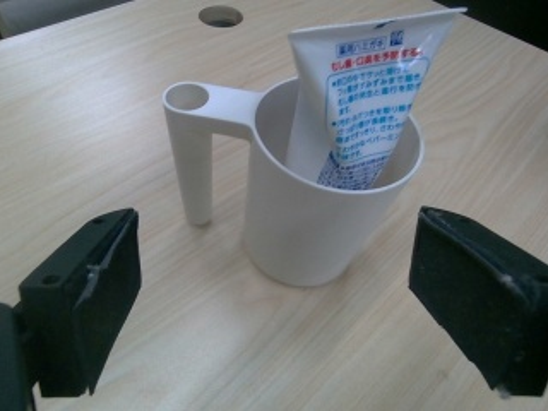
Of the two, the white cup @ (322, 201) and the white toothpaste tube @ (362, 95), which is closest to the camera?
the white toothpaste tube
How far does the camera sit from the hollow handle @ (192, 149)?
approx. 18.0 cm
Tell me the distance from the viewpoint to the point at (430, 194).
approx. 28.4 cm
How far apart, point to point, are the white cup @ (322, 201) and the white toothpaste tube @ (362, 95)?
approx. 4.3 cm
How far off is the point at (500, 206) from whoever took this picture?
approx. 28.7 cm
Distance of the point at (17, 40) from the lens?
approx. 33.8 cm
Tell me how far it is between the point at (17, 40) and the hollow handle @ (192, 149).
approx. 29.4 cm
